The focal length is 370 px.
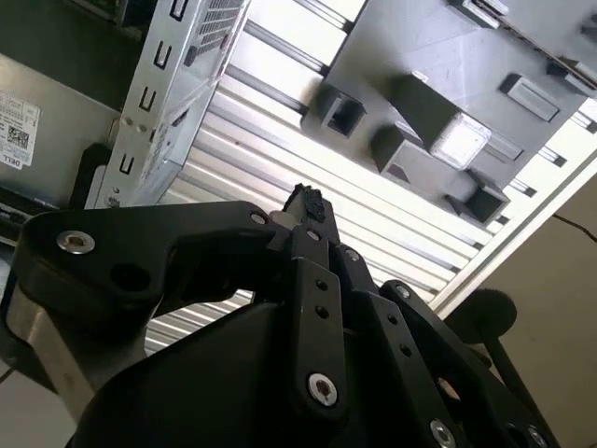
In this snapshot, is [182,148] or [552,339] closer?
[182,148]

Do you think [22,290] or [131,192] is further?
[131,192]

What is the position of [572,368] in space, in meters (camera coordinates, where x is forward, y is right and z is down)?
(1.821, 1.370, 0.723)

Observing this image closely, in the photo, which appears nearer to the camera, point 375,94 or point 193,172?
point 375,94

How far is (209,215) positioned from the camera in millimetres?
96

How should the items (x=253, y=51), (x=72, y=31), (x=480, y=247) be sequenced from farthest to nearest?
(x=480, y=247) > (x=253, y=51) > (x=72, y=31)

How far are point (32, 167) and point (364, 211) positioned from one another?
0.976ft

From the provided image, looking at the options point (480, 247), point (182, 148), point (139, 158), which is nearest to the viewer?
point (139, 158)

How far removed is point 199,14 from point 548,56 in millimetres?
300

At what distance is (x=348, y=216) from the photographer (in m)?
0.406

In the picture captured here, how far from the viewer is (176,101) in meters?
0.197

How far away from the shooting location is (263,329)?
7.9cm

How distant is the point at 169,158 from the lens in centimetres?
35.7

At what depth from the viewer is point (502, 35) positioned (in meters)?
0.304

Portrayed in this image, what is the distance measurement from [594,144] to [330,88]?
0.269 m

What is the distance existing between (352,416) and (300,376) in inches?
0.59

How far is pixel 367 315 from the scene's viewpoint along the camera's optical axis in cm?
9.2

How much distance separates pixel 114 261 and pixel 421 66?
32.1 centimetres

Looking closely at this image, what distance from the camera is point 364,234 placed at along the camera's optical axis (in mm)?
419

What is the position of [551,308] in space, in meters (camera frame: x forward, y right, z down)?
(1.602, 1.115, 0.374)

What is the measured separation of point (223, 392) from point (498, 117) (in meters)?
0.365

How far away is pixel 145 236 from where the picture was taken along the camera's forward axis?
0.260ft

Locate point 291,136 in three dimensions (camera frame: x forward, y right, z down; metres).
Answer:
(0.360, -0.006, -0.084)
